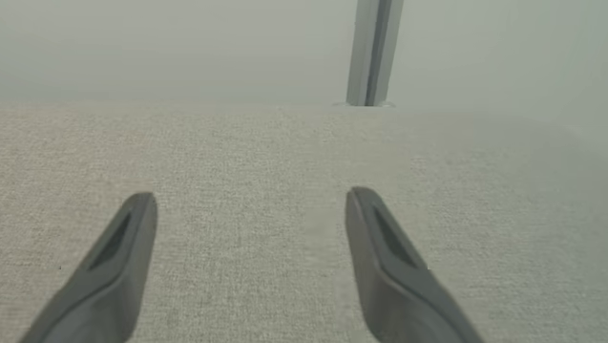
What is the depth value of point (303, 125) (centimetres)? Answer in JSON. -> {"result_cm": 40.4}
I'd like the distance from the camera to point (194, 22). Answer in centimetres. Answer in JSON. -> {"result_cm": 69.5}
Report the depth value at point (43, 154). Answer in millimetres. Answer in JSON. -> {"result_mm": 321}
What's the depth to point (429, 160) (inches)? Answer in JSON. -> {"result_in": 14.6}
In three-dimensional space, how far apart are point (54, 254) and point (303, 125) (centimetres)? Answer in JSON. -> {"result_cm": 22.9}
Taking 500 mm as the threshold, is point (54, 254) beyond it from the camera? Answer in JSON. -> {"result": false}
